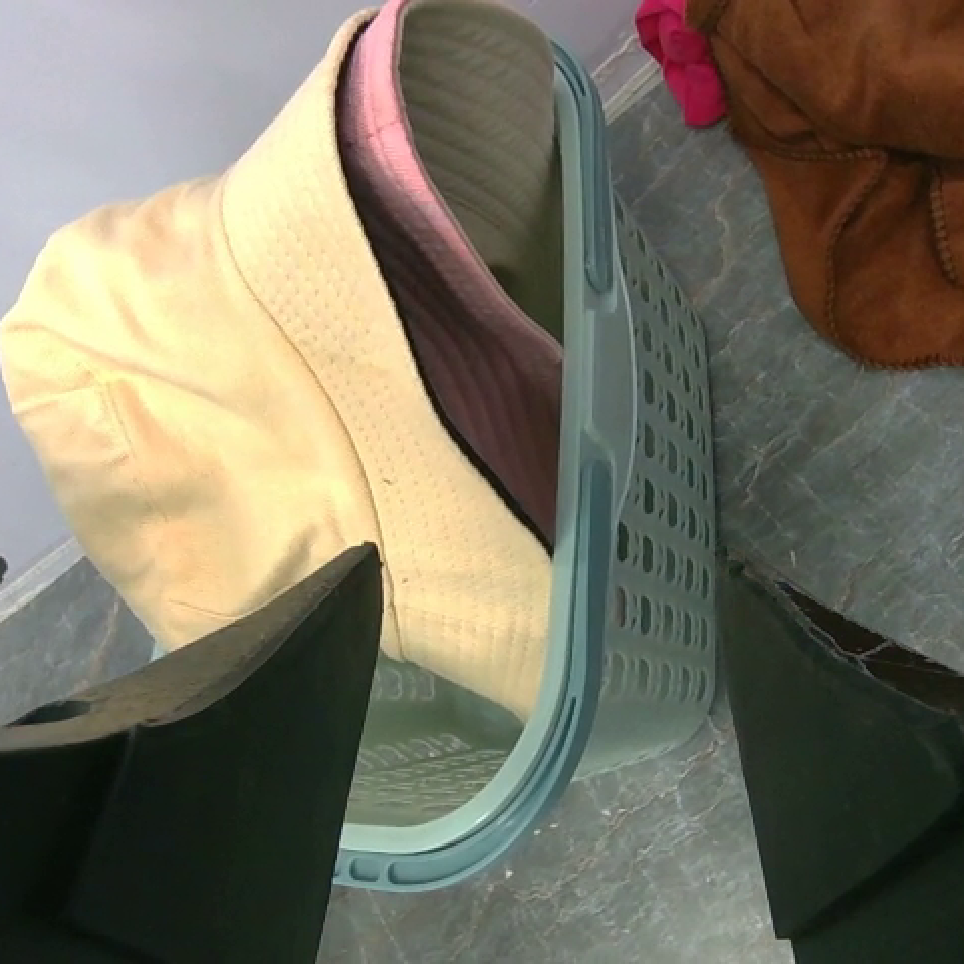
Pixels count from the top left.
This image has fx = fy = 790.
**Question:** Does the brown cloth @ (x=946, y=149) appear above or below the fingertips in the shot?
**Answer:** Above.

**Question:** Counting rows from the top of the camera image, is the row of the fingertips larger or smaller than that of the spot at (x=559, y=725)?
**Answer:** Smaller.

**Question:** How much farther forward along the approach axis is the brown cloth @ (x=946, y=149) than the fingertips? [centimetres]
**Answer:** 22.9 cm.

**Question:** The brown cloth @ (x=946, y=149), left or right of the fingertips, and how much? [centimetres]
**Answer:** Right by 16.5 cm.

